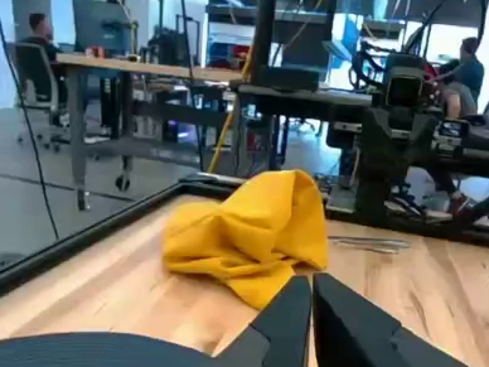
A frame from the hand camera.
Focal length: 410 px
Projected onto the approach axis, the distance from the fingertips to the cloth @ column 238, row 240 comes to 0.381 metres.
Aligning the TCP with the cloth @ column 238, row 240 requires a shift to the left.
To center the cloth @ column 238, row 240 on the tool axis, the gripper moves 0.056 metres to the left and 0.139 metres down.
